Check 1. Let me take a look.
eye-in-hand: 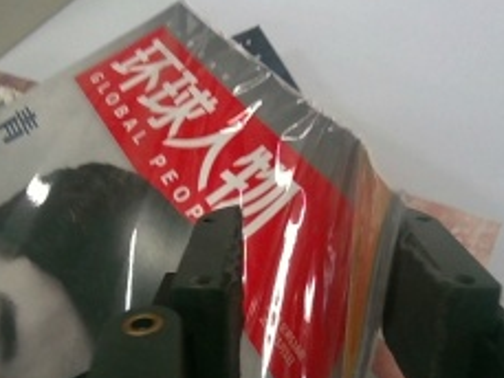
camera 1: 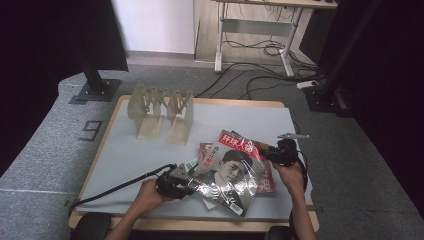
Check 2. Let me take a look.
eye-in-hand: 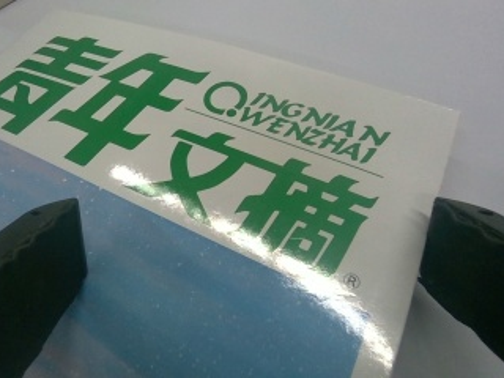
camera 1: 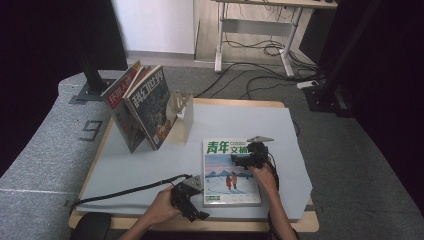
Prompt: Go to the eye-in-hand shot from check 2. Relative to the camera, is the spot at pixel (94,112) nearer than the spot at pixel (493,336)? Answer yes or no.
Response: No

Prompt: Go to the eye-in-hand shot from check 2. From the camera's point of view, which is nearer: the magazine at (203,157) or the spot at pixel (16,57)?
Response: The magazine at (203,157)

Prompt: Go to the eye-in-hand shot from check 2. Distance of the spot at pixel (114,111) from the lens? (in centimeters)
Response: Roughly 12.0 cm

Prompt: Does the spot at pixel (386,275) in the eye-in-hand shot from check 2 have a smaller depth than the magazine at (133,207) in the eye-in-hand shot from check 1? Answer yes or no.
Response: Yes

